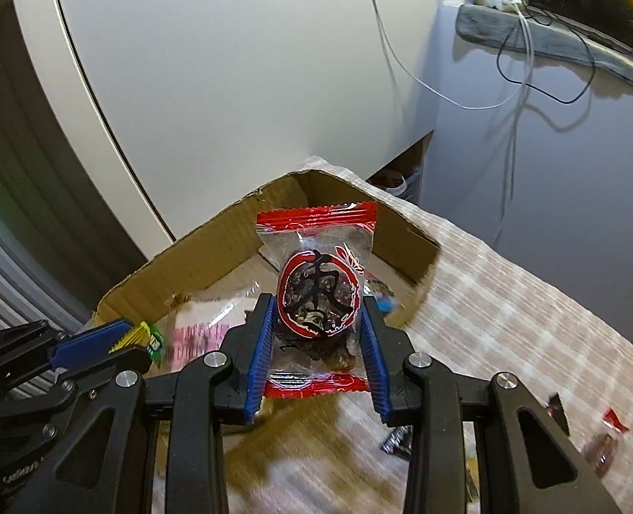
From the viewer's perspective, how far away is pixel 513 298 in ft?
0.759

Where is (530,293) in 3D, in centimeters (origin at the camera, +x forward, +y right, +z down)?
(23.0, 20.4, 4.0)

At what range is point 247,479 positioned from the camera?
0.172 metres

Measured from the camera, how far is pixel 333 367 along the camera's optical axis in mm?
111

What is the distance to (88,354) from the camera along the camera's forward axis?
125mm

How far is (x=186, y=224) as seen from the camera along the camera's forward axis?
0.337 m

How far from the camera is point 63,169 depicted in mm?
277

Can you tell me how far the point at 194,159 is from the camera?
0.299 meters

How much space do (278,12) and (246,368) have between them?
35.4 cm

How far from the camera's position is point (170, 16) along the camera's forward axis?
184 mm

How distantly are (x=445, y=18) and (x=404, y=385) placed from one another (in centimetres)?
66.0

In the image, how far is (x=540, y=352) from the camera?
0.195 meters

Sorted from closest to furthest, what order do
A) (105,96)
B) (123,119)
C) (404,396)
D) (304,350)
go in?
1. (404,396)
2. (304,350)
3. (105,96)
4. (123,119)

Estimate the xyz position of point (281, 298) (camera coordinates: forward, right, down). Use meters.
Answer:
(0.109, -0.013, 0.015)

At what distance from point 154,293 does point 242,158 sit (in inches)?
7.64

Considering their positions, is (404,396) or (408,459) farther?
(408,459)

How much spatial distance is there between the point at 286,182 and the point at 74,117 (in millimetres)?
220

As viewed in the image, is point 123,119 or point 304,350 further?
point 123,119

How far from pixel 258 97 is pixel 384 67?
24.8cm

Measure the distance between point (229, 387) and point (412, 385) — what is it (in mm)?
50

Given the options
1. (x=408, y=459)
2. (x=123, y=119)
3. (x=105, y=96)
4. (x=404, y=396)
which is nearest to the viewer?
(x=404, y=396)

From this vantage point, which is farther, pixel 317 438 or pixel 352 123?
pixel 352 123

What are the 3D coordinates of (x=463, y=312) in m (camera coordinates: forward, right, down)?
(0.235, 0.128, 0.050)
